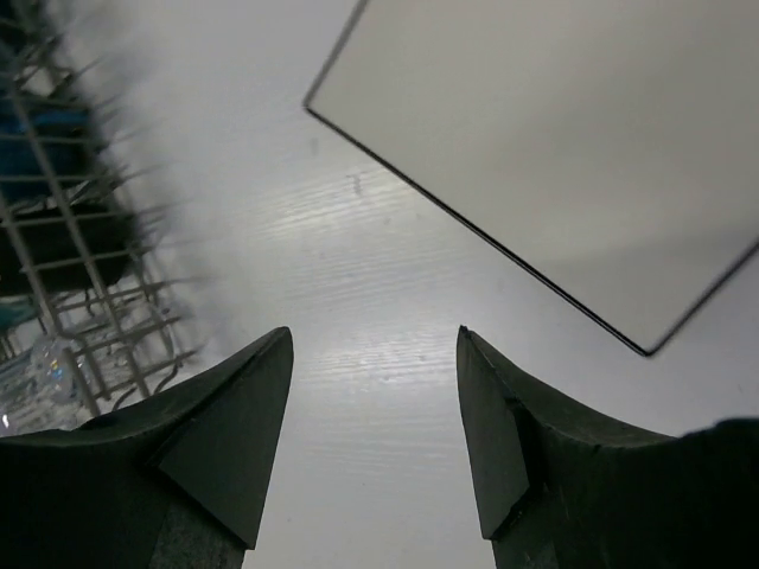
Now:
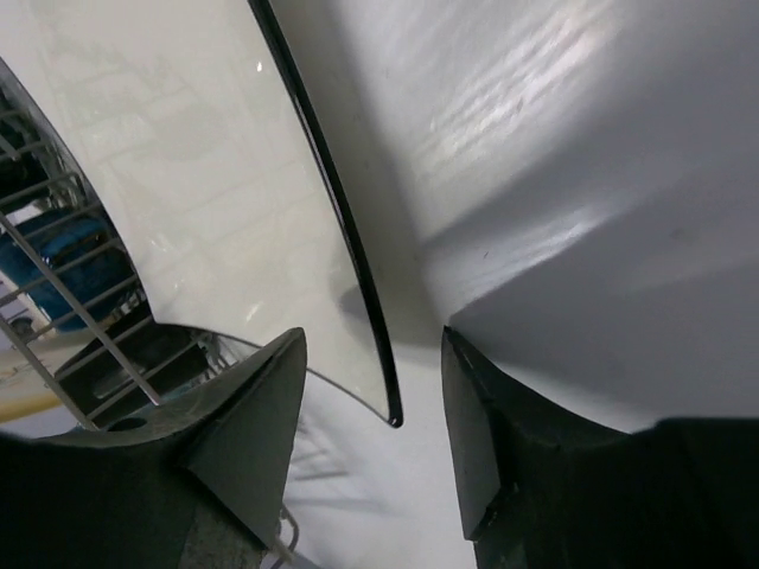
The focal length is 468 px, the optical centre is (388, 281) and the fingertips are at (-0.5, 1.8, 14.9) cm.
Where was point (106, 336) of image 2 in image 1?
[69, 210]
